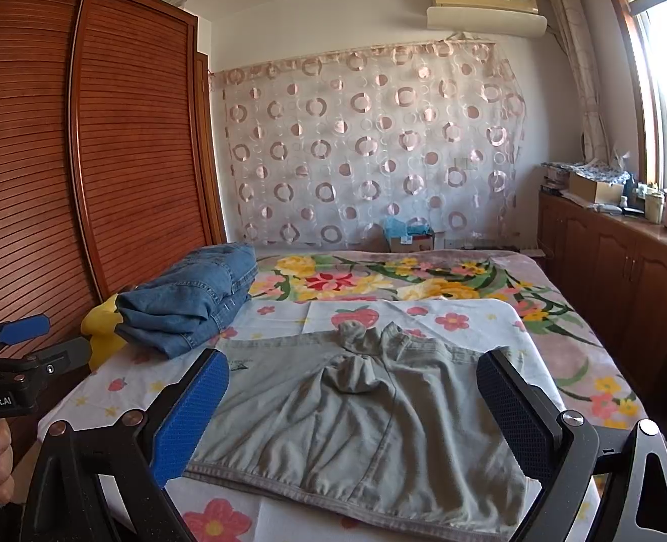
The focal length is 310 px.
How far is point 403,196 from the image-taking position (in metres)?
2.11

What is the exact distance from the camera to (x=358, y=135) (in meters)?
2.04

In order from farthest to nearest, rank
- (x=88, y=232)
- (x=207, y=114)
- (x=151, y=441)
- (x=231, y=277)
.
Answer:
(x=207, y=114) → (x=88, y=232) → (x=231, y=277) → (x=151, y=441)

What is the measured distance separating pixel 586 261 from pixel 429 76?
5.071 feet

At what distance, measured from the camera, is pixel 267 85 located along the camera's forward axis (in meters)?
2.05

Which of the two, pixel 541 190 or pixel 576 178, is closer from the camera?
pixel 576 178

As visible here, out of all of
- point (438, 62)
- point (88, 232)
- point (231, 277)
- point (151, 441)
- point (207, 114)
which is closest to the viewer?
point (151, 441)

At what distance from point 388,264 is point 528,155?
1421mm

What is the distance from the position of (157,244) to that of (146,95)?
628 millimetres

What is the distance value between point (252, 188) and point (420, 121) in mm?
1328

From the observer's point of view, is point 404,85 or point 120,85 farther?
point 404,85

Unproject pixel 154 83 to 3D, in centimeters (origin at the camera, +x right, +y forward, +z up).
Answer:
(-77.2, 101.4, 78.9)

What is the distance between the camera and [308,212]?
89.80 inches

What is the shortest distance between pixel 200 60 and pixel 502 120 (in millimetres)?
2299

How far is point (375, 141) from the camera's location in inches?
79.81

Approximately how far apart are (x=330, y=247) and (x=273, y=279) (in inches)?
42.86

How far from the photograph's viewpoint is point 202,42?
1954 millimetres

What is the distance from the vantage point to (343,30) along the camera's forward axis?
1821 mm

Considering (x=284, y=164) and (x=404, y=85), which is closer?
(x=404, y=85)

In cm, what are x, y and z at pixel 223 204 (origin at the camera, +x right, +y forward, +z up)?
(-89.3, 241.8, 53.7)

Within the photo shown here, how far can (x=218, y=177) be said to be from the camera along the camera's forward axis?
2358mm

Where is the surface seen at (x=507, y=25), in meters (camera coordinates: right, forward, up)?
(1.137, 1.403, 1.661)

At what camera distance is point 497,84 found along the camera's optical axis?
5.499 ft
